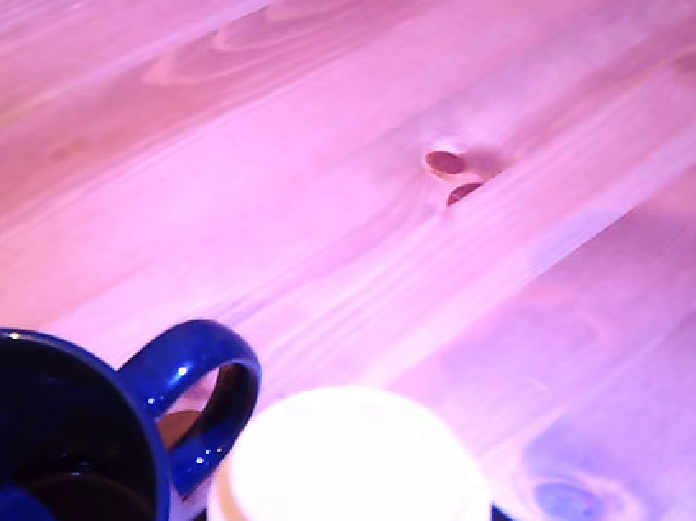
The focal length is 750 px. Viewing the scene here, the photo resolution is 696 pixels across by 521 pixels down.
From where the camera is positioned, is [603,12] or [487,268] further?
[603,12]

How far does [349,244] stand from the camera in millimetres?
301

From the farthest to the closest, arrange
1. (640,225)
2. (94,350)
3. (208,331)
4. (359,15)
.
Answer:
(359,15)
(640,225)
(94,350)
(208,331)

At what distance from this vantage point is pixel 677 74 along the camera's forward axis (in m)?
0.373

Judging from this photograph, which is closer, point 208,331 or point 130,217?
point 208,331

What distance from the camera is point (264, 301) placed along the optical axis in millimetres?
282

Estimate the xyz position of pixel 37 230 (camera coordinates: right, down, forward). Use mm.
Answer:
(-121, -12, 288)

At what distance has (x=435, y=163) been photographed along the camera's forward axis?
0.328 meters

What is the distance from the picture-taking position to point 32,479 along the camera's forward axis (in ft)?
0.709

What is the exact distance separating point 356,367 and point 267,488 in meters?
0.189

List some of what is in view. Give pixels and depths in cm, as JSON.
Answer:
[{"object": "coffee capsule", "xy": [348, 500], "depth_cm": 8.2}]

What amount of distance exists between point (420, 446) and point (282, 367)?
0.184m

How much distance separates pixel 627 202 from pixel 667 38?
0.359 feet

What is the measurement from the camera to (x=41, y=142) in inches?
12.23

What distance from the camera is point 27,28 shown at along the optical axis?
1.129 feet

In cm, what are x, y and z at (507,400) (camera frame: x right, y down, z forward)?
(5.8, 5.1, 27.2)

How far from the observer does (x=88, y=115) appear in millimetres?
321

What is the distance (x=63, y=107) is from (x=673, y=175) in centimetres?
26.6
